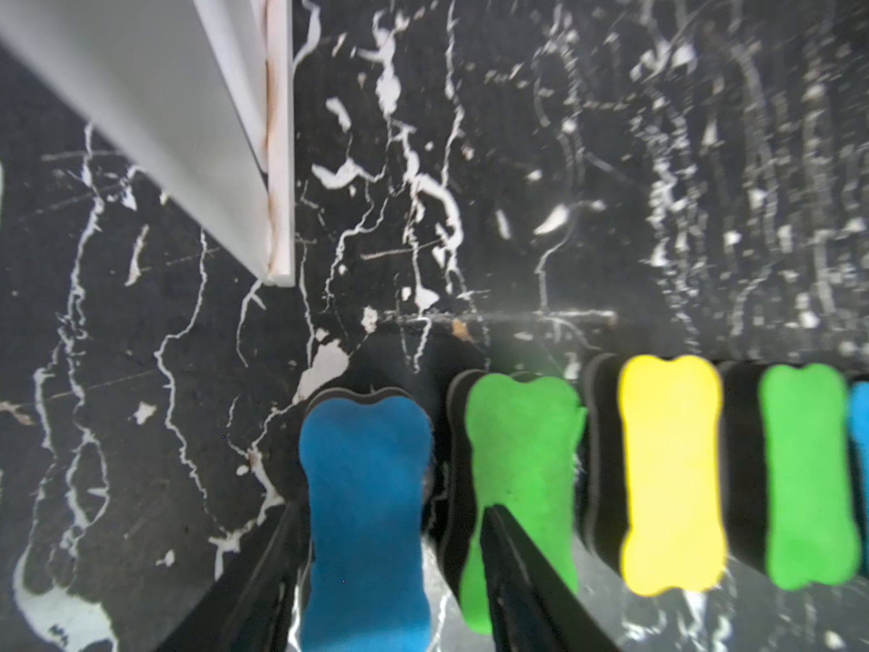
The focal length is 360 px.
**left/right distance from the fingertips to the green eraser @ 521,451
Measure in cm. Number only. Positive means right.**
4

**Tell me the distance from the viewpoint to the blue bone-shaped foam whiteboard eraser @ 363,451. Measure in cm. Number only.**
10

**To point the jaws dead-on at the blue bone-shaped foam whiteboard eraser @ 363,451, how much should they move horizontally and vertically in the gripper frame? Measure in cm. Number only. Use signs: + is right and up.**
[-1, 1]

**how far till the fingertips are even with the green eraser @ 521,451
Measure in cm. Number only.**
2

